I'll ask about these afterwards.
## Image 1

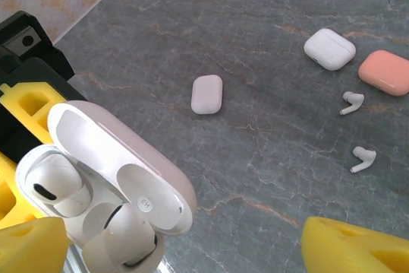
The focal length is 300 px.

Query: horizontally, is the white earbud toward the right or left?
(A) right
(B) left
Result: (B) left
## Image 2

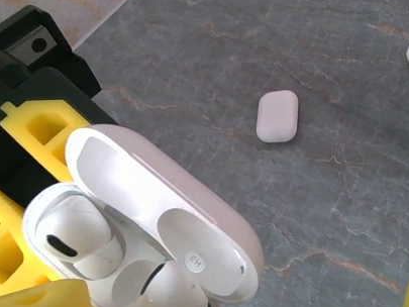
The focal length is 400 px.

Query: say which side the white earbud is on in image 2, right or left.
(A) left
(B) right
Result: (A) left
